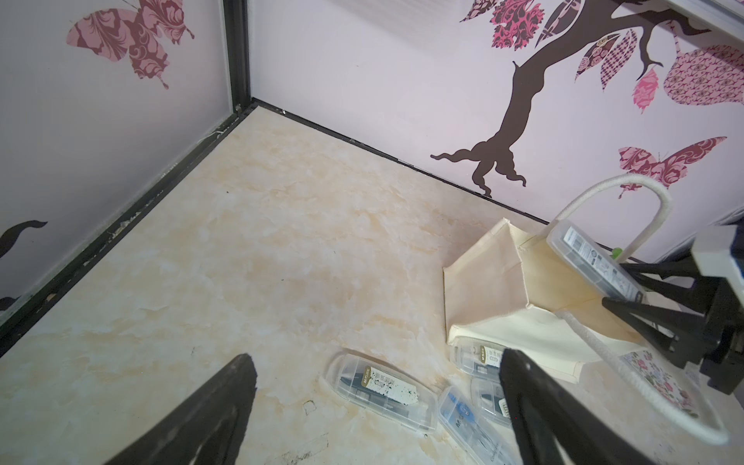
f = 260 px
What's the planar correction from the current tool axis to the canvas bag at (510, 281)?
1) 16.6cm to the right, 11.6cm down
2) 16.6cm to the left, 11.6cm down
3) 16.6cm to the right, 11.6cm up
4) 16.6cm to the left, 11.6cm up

1) 16.6cm to the right, 11.6cm down

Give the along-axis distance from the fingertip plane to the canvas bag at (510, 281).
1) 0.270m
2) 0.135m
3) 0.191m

3) 0.191m

